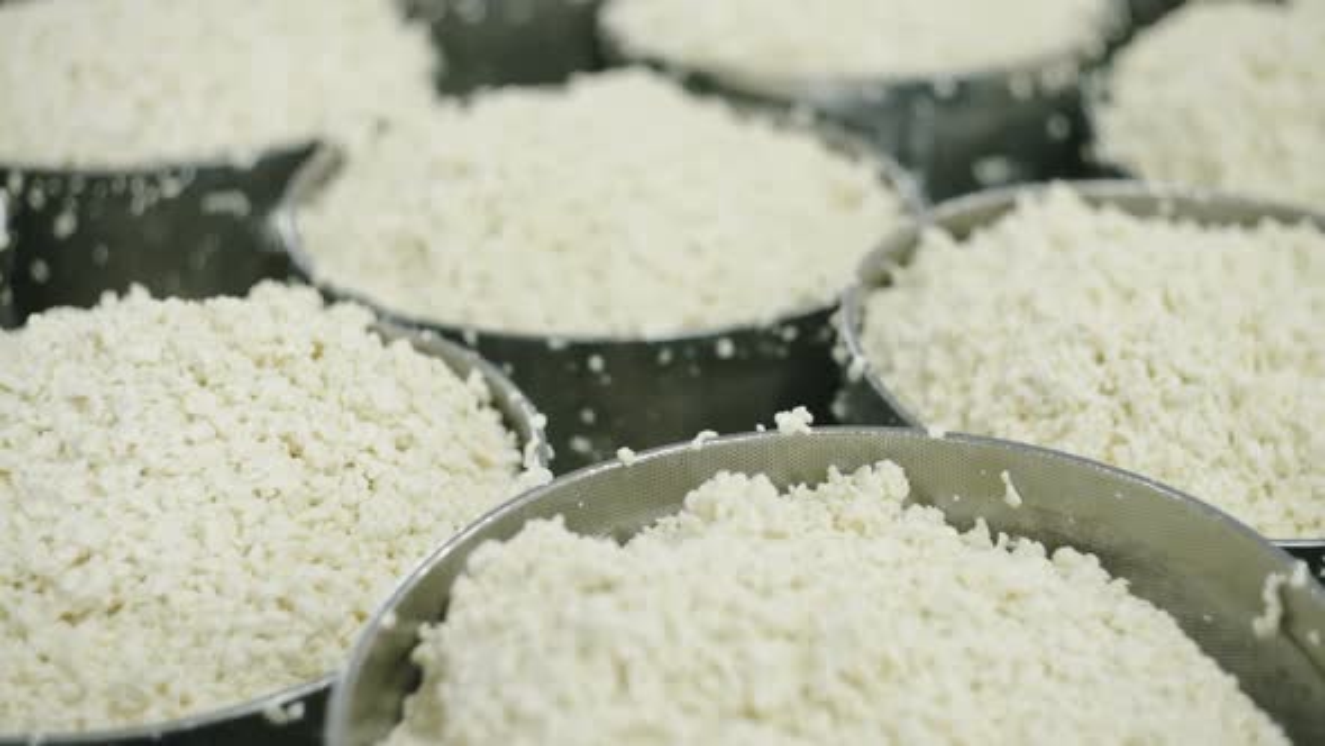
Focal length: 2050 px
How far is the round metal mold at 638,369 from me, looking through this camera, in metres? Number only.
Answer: 1.106
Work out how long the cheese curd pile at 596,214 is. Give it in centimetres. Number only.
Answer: 36.0
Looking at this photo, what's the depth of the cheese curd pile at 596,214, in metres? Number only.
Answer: 1.206
